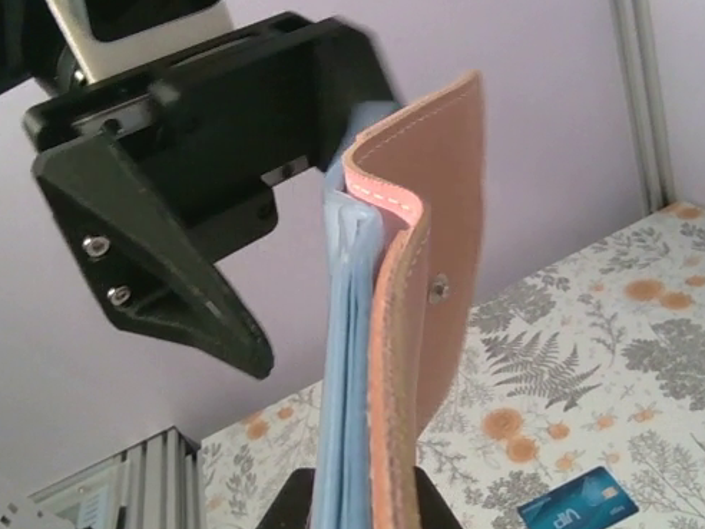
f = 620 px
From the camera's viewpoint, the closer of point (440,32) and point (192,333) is point (192,333).
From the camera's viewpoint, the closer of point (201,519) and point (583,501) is point (583,501).
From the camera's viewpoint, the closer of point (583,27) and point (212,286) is point (212,286).
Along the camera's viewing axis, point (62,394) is 0.76 meters out.
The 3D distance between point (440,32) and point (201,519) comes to 0.60 meters.
